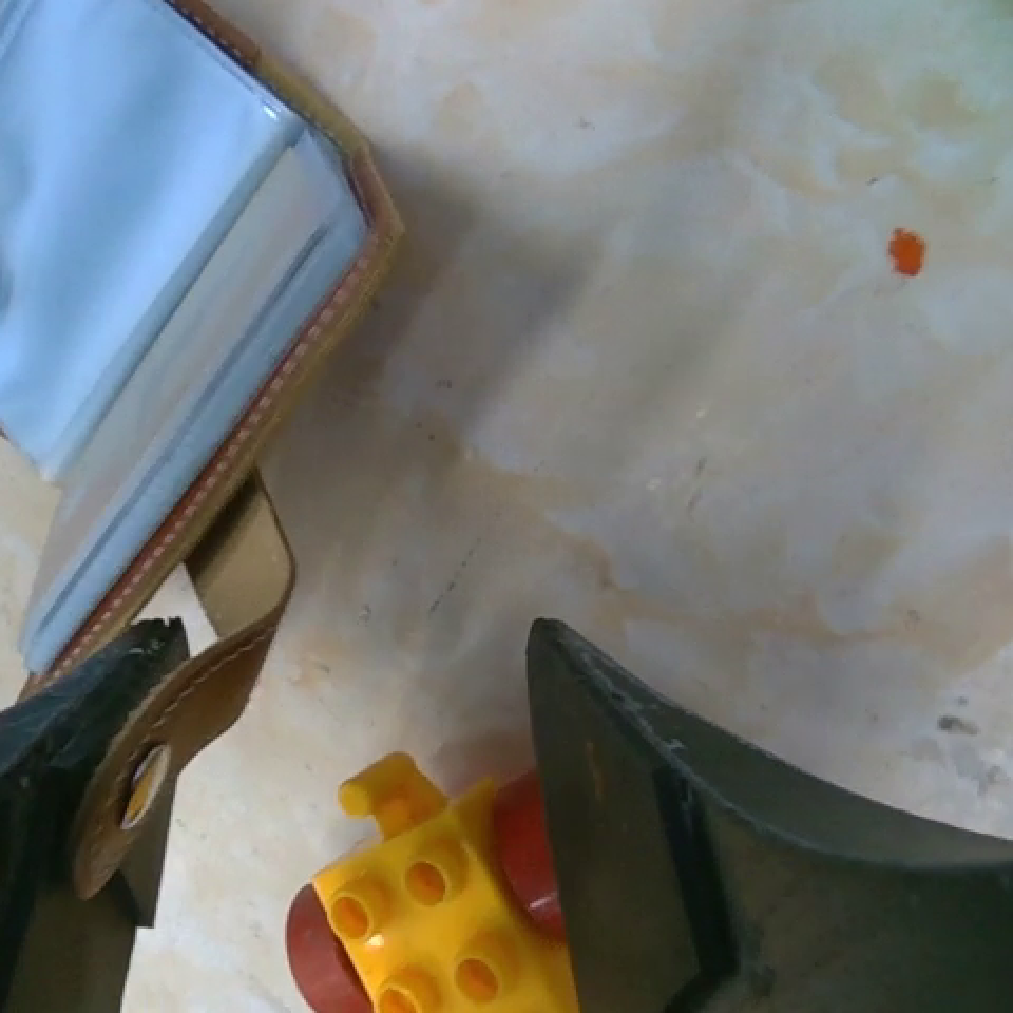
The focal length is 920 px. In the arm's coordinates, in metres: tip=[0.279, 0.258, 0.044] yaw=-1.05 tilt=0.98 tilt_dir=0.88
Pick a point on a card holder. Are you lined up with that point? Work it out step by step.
Card holder: at (216, 537)
Going straight down, the gripper lands at: (425, 623)
Offset right in the image ≈ -0.018 m
Offset up in the image ≈ 0.017 m
Image right, in the arm's axes = (cos(yaw), sin(yaw)) = (cos(-1.05), sin(-1.05)) = (0.498, -0.867)
Image up, in the arm's axes = (-sin(yaw), cos(yaw)) = (0.867, 0.498)
Move = offset right · image right + offset up · image up = -0.018 · (0.498, -0.867) + 0.017 · (0.867, 0.498) = (0.006, 0.024) m
Goal = tip + move = (0.279, 0.258) + (0.006, 0.024) = (0.285, 0.282) m
Length of the move = √(0.006² + 0.024²) = 0.025 m
Lined up (within 0.02 m)? 0.025 ≥ 0.02, so no
